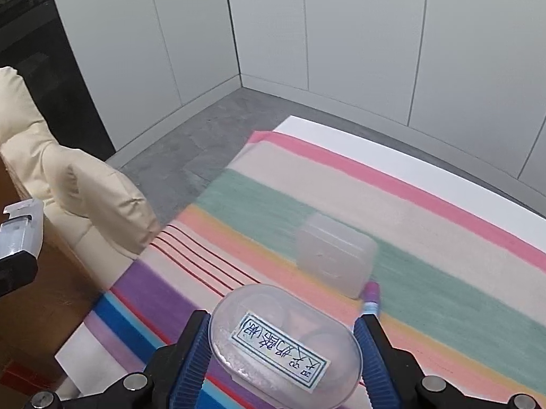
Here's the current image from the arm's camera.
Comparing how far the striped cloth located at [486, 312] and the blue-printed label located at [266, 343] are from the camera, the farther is the striped cloth.
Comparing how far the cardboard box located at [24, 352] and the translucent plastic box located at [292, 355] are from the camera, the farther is the cardboard box.
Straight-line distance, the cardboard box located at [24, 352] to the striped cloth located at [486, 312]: 0.547 m.
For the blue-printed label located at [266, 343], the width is 0.013 m.
